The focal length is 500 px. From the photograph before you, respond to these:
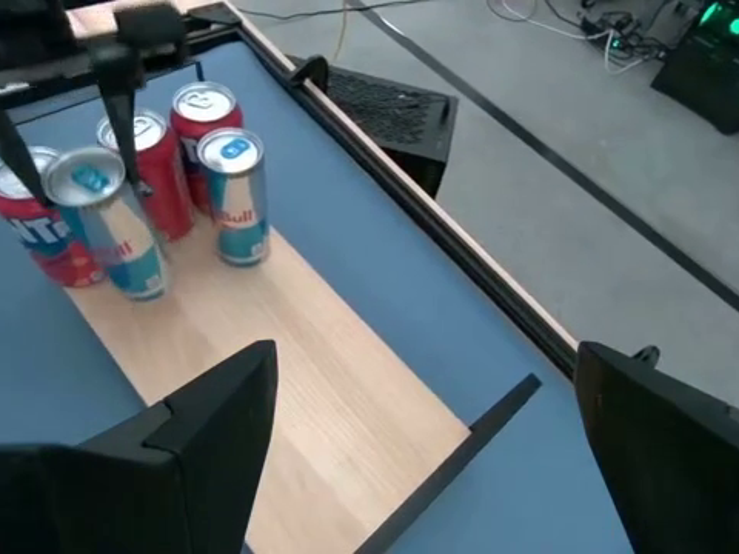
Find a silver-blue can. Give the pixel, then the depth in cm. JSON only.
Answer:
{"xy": [234, 194], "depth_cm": 41.8}

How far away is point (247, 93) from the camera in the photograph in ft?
2.357

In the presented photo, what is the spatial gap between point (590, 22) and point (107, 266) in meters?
2.997

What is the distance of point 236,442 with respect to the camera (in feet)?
0.271

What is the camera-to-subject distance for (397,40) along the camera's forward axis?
2.396 m

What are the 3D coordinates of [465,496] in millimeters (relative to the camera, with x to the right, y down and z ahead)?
(88, 200, 449)

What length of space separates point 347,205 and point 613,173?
1.807m

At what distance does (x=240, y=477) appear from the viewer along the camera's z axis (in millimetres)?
85

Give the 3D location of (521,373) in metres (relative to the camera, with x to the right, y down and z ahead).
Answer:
(0.162, 0.103, 0.524)

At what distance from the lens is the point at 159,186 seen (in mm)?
449

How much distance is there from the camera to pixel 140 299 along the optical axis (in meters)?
0.449

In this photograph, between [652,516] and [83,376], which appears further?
[83,376]

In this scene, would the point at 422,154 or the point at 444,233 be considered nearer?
the point at 444,233

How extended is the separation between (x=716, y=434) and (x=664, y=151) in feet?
8.317

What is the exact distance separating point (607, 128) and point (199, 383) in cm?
250.0

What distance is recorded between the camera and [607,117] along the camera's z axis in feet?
7.431

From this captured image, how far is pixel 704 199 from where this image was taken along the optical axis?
2.031 meters

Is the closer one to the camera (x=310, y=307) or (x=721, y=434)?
(x=721, y=434)
